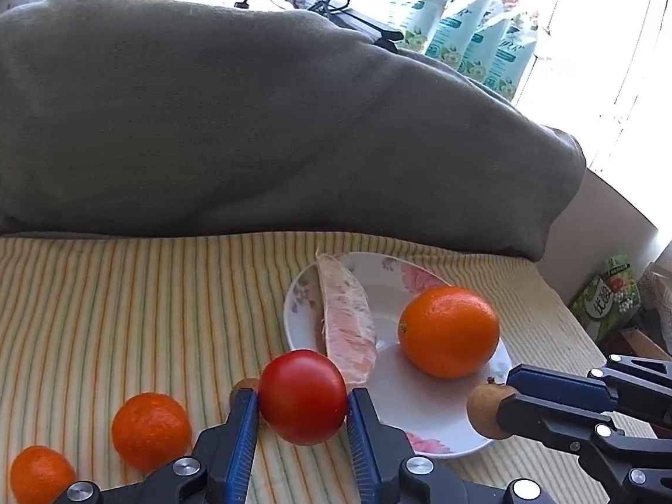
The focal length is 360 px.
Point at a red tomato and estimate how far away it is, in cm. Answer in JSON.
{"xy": [302, 395], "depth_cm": 11.0}
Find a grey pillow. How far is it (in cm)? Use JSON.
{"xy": [192, 139], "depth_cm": 22.7}
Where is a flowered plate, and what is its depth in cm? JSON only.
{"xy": [431, 431], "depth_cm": 20.1}
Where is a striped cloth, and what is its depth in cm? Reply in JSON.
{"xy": [18, 328], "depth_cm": 18.3}
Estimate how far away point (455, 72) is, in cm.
26.8
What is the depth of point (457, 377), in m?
0.230
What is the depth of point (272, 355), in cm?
23.2
